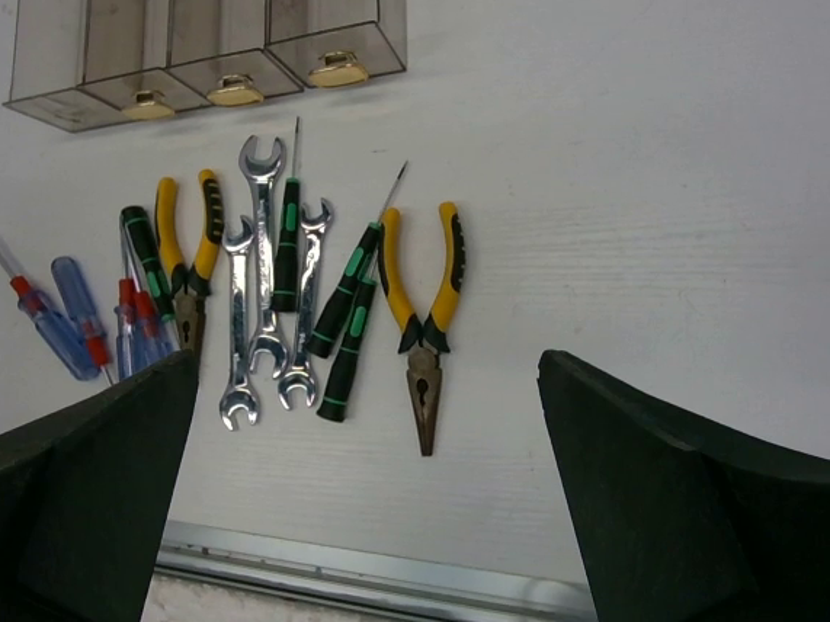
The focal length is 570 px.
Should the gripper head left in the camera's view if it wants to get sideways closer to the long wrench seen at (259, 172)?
yes
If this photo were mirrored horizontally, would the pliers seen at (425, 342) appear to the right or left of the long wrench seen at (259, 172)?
left
